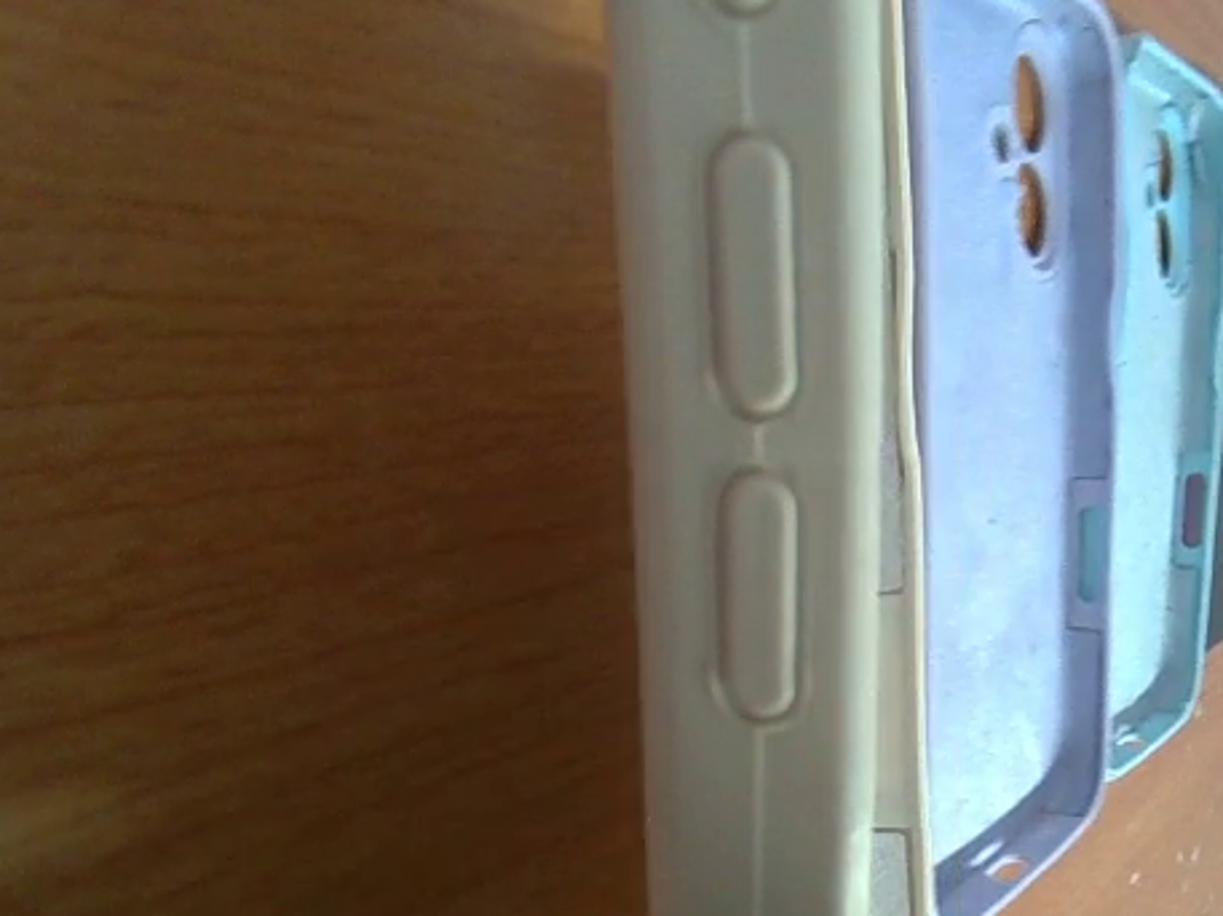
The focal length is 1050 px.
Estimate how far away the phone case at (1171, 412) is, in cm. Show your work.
Physical span ≈ 15.2 cm
Edge pixels: (1162, 739), (1181, 59)
Apparent span = sqrt((1181 - 1162)^2 + (739 - 59)^2) = 680 px
Distance = focal length * physical span / apparent span = 1050 * 15.2 / 680 = 23.5 cm
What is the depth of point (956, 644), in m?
0.17
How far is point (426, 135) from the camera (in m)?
0.09
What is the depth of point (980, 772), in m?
0.19
